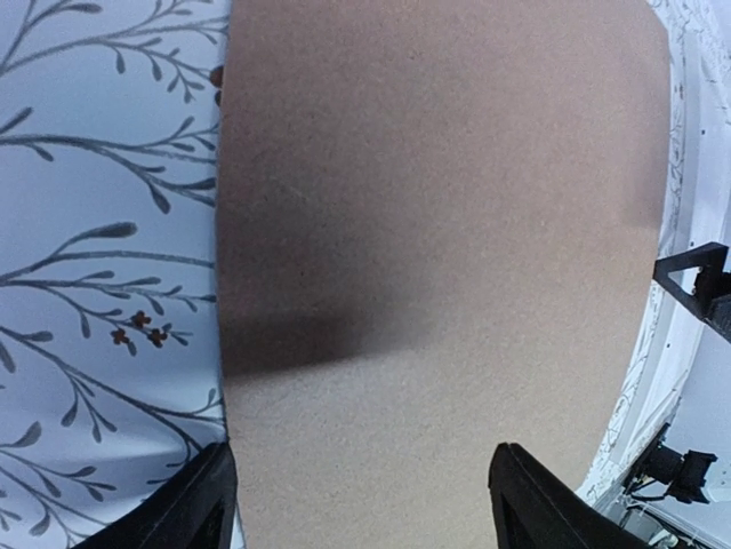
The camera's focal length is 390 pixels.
[request] nearer the camera? point (612, 175) or point (118, 344)
Use a full sentence.
[reply] In the depth comparison of point (612, 175) and point (118, 344), the closer one is point (118, 344).
[request] nearer the camera? point (69, 214) or point (584, 76)
Use a full sentence.
[reply] In the depth comparison of point (69, 214) and point (584, 76), the closer one is point (69, 214).
[request] nearer the camera? point (471, 512) or point (130, 442)
Use a full sentence.
[reply] In the depth comparison of point (471, 512) and point (130, 442), the closer one is point (130, 442).
[request] How far does the camera sit from point (340, 196)? I need it in millimetres. Use a full sentence.
[reply] The camera is separated from point (340, 196) by 95 mm.
[request] Now find how far point (612, 175) is from point (118, 344). I need it in millimetres. Use a full sentence.
[reply] Point (118, 344) and point (612, 175) sit about 220 mm from each other.
